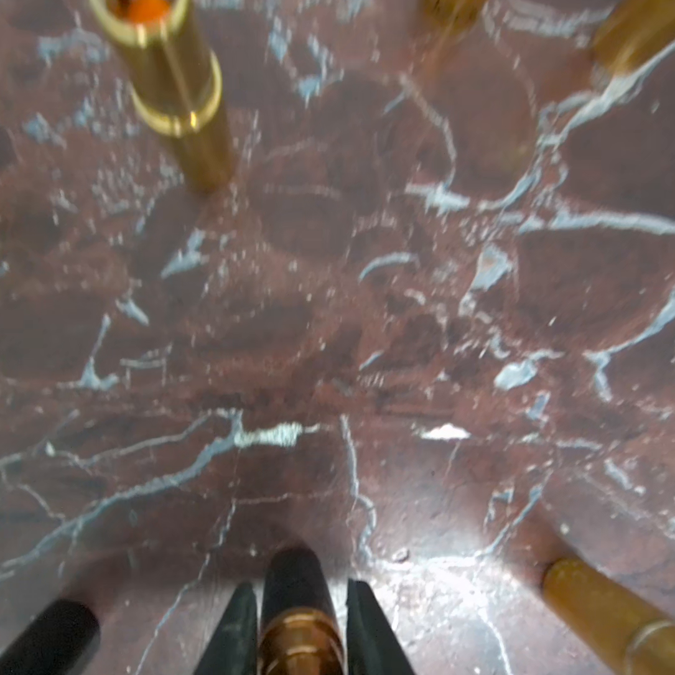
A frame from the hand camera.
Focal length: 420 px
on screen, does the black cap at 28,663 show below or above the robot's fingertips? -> below
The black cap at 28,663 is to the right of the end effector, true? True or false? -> false
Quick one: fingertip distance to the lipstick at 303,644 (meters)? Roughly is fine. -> 0.01 meters
